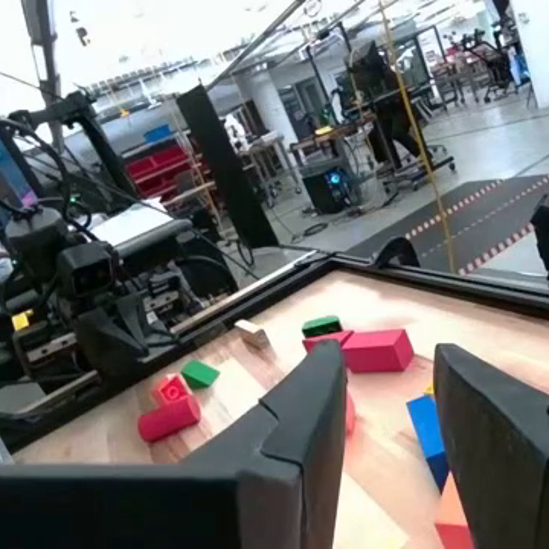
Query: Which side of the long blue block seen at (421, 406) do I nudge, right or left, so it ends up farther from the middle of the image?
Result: Left.
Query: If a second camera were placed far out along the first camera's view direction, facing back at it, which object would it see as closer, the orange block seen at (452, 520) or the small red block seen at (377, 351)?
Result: The small red block.
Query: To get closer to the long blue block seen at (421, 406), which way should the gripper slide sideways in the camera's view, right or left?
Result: Right.
